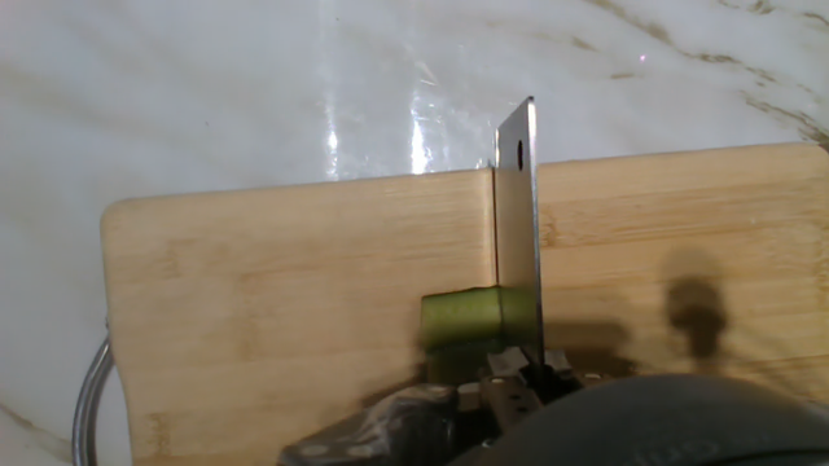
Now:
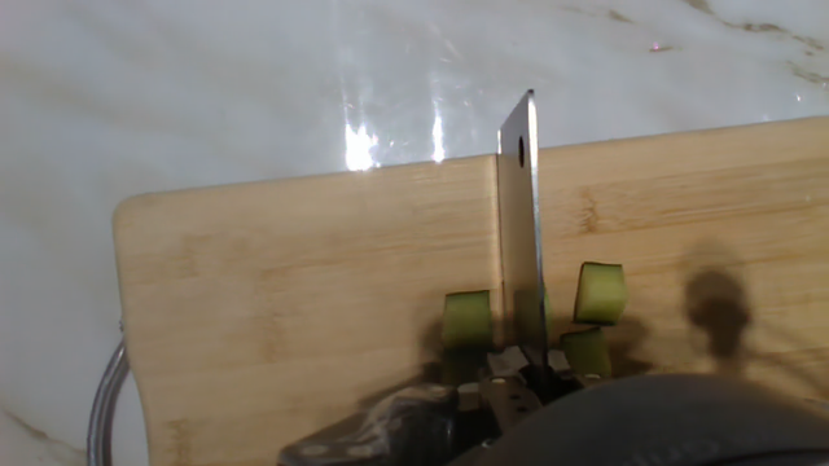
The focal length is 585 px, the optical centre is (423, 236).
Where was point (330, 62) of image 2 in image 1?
[313, 79]
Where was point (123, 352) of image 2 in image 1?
[108, 348]
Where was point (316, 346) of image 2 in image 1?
[292, 346]
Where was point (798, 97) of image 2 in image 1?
[750, 125]
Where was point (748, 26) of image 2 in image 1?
[704, 57]
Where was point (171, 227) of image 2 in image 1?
[157, 230]
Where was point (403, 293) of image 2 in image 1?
[375, 298]
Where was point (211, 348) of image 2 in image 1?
[192, 346]
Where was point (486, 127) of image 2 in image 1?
[457, 145]
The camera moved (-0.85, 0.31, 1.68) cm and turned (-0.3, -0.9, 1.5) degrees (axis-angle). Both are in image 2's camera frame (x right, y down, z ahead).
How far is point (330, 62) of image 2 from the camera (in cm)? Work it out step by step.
In image 1: (313, 79)
Lens distortion: small
Without the rotation = (313, 79) rotated by (0.3, 0.9, -1.5) degrees = (318, 79)
Disparity in y = 79 − 62 = 17 px
Pixels from centre = 79 − 236 = -157 px
Depth = (focal length × move down − pixels from centre × move ahead) / disparity = (585 × 0.31 − (-157) × 1.68) / 17 = (181.35 − (-263.76)) / 17 = 445.11 / 17 = 26.2 cm
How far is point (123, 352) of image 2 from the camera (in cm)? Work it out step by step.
In image 1: (108, 348)
Lens distortion: small
Without the rotation = (108, 348) rotated by (0.3, 0.9, -1.5) degrees = (123, 352)
Disparity in x = 123 − 123 = 0 px, too small to triangulate
Depth ≈ 26.5 cm
